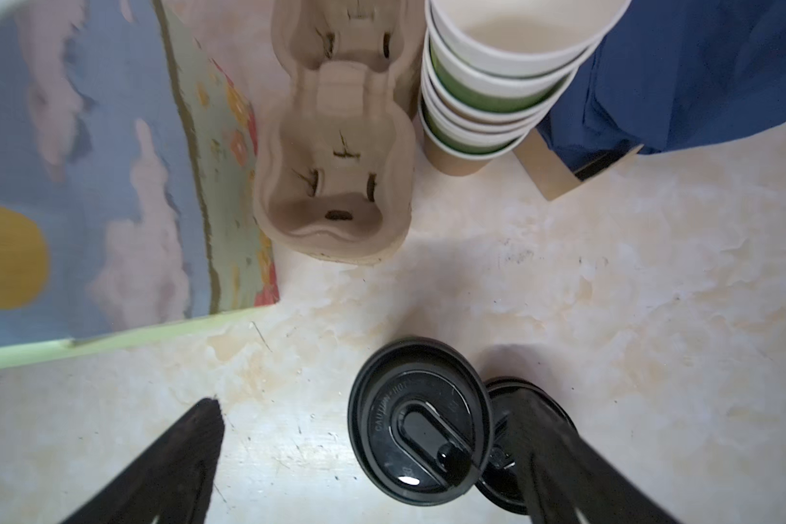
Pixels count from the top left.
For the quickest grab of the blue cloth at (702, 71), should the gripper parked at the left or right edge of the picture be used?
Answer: Right.
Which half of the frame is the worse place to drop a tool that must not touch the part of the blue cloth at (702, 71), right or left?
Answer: Right.
